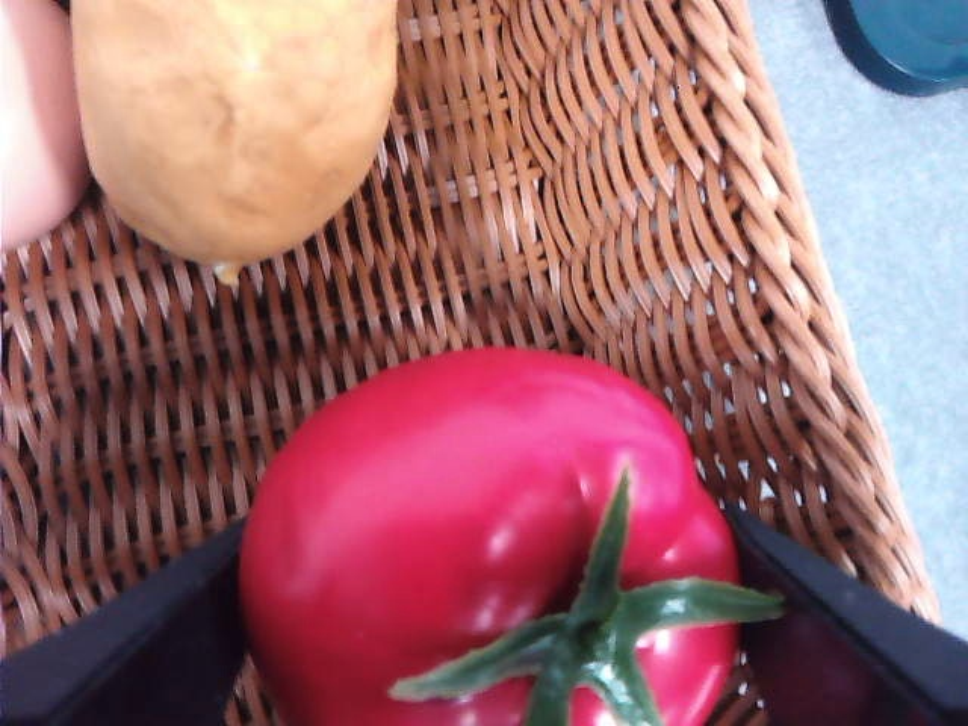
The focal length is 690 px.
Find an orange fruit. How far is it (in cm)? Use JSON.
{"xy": [227, 106], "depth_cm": 11.2}
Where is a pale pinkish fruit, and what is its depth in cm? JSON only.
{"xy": [29, 121], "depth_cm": 13.1}
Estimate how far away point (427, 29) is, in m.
0.179
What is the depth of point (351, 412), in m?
0.098
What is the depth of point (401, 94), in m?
0.177
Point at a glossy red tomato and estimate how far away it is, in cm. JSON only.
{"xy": [456, 499], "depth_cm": 8.5}
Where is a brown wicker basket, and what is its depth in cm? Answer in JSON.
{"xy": [604, 198], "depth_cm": 15.6}
